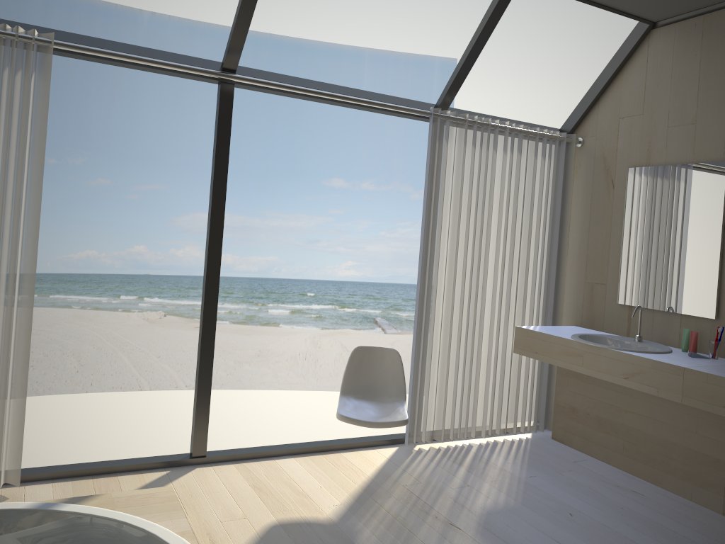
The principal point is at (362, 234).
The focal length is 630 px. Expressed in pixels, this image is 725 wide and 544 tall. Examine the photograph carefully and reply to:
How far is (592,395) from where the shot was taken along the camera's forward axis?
400 cm

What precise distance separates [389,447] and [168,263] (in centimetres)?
1029

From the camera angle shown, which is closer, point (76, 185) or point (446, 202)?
point (446, 202)

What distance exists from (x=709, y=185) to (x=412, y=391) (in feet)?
6.83

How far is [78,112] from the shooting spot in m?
12.3

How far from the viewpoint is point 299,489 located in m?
3.14

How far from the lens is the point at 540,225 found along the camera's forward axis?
4291 mm

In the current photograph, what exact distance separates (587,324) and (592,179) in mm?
984

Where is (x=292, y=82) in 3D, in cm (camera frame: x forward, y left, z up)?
(352, 39, 85)

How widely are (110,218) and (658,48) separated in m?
11.2

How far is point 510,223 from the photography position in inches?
164

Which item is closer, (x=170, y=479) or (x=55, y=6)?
(x=170, y=479)

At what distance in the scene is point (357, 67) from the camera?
14.2 m

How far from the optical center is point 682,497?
3413 mm

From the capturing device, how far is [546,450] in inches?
159

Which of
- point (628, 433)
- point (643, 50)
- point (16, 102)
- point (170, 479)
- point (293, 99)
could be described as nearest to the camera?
point (16, 102)

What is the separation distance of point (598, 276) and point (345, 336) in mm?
10477

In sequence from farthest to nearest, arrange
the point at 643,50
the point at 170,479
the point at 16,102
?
the point at 643,50
the point at 170,479
the point at 16,102

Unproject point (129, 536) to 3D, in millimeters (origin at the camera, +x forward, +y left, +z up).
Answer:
(2317, 863, -1117)

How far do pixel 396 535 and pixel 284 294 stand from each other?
37.4ft

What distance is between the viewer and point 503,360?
4.15m

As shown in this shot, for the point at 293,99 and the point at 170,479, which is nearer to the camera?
the point at 170,479

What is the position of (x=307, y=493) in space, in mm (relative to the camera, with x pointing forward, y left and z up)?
(3095, 271, -1278)
